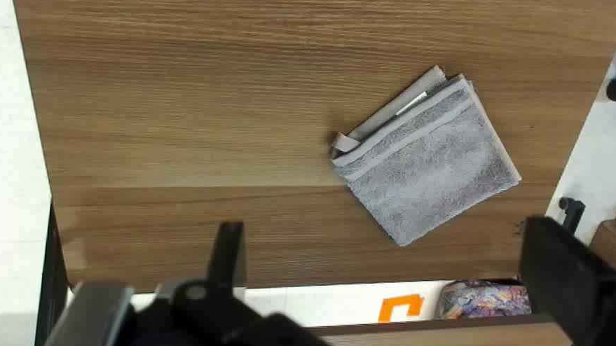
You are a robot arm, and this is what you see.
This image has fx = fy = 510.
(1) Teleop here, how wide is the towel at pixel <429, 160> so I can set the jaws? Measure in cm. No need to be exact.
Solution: 18 centimetres
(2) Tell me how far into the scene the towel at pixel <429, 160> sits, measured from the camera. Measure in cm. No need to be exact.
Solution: 61 centimetres
